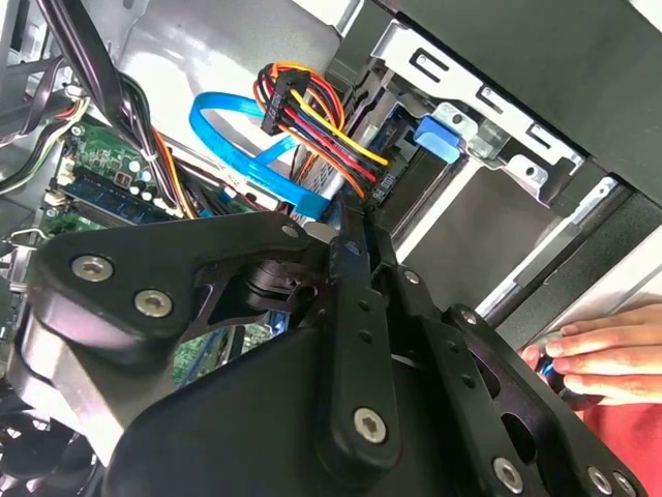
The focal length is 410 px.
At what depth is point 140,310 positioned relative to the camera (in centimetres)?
6.7

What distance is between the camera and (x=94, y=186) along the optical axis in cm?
28.8

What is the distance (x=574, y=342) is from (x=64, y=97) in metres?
0.442

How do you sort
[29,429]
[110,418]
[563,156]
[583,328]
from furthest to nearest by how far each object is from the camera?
[583,328] > [29,429] > [563,156] > [110,418]

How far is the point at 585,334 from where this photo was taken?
0.371 meters

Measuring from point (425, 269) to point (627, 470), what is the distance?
0.187 m

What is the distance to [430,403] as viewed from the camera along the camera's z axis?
0.270 feet

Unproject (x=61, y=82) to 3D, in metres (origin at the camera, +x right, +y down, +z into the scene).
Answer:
(-0.152, -0.094, 0.231)

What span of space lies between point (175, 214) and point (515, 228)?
0.222 metres

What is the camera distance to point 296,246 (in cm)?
11.1

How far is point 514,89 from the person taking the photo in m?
0.123

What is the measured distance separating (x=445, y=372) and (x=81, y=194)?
11.06 inches

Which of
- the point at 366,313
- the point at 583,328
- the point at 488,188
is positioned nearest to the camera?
the point at 366,313

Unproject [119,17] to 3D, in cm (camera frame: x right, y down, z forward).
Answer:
(-10.8, -11.8, 20.9)

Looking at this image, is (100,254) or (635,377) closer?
(100,254)

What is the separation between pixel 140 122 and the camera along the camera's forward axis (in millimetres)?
220

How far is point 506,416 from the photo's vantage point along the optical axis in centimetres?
10.1

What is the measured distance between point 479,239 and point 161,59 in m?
0.236

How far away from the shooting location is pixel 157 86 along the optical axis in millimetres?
284

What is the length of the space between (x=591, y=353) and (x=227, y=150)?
0.373m

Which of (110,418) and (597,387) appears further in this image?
(597,387)

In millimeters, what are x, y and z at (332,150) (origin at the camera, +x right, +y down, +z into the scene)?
(1, -36, 153)

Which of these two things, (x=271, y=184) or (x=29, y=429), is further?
(x=29, y=429)
